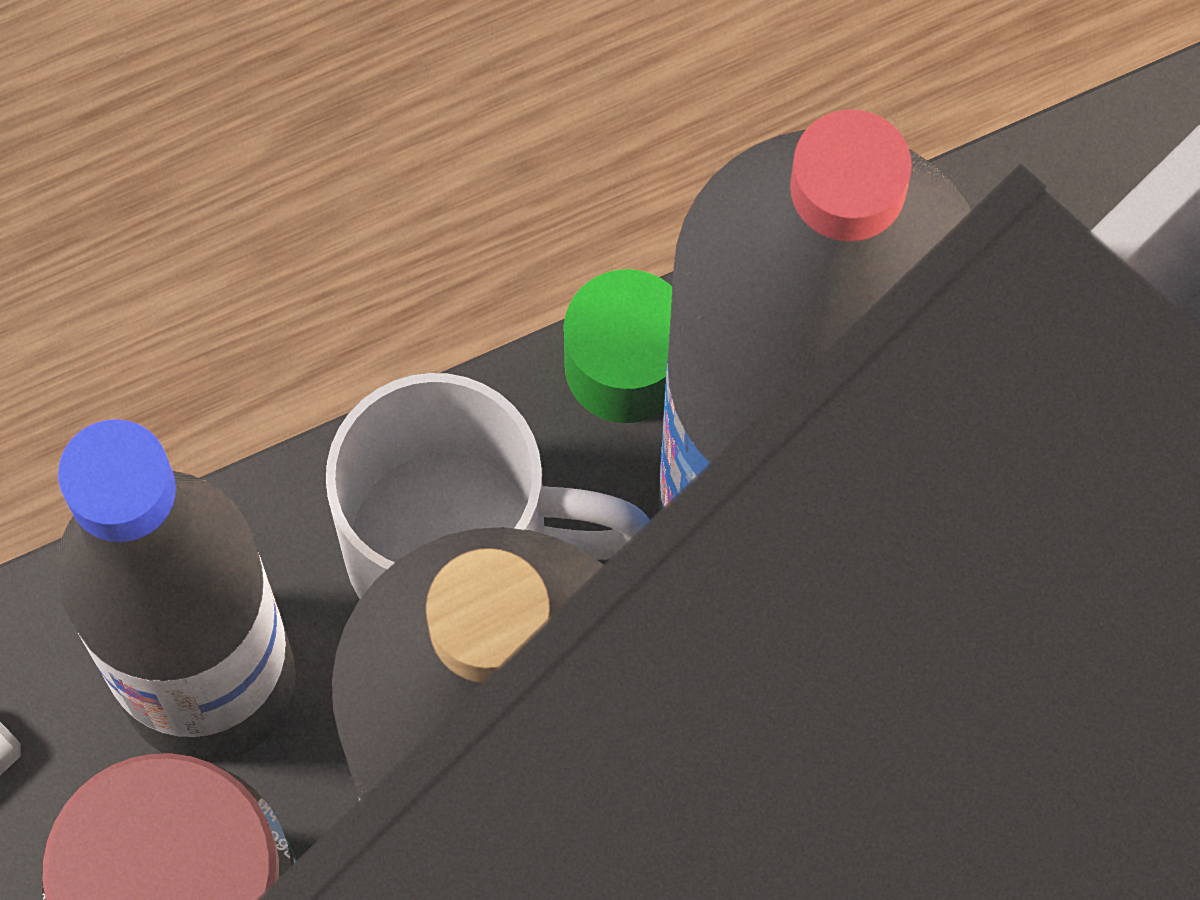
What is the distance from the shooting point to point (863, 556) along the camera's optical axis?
1.725 ft

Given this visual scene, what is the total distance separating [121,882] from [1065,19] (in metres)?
1.394

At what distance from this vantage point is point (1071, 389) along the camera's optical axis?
0.534 m

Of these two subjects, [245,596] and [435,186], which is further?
[435,186]

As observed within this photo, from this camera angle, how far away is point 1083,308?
0.539 meters

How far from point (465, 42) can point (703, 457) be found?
1.271m

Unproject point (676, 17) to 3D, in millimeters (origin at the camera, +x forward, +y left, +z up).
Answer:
(2225, -51, 291)

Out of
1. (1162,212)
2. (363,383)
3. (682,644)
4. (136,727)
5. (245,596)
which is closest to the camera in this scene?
(682,644)

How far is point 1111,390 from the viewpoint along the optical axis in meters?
0.534

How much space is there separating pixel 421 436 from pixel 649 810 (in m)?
0.617

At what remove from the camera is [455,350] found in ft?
7.060

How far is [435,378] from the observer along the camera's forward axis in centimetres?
107.2

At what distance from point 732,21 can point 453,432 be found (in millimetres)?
1148

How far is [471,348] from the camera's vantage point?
7.061ft

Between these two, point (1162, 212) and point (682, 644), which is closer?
point (682, 644)

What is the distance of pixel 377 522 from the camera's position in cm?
113.5

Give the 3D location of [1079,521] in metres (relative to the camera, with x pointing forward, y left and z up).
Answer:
(0.528, -0.076, -0.011)

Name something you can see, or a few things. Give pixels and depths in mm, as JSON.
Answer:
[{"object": "bottle", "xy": [170, 597], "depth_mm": 959}]
